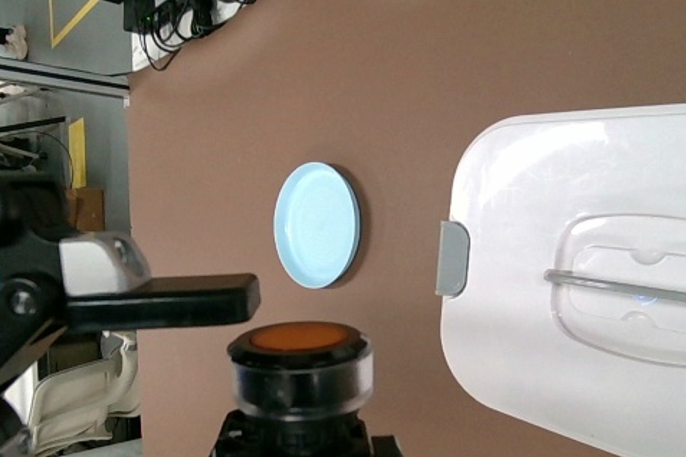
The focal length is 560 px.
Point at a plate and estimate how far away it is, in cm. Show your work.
Pixel: (318, 223)
Endpoints: (316, 163), (316, 288)
Apparent size = 288 - 163 = 125 px
True size ≈ 18.2 cm
Depth = focal length · true size / apparent size = 560 · 18.2 / 125 = 81.5 cm
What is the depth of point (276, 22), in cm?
88.6
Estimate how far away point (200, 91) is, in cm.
106.8
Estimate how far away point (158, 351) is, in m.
1.263
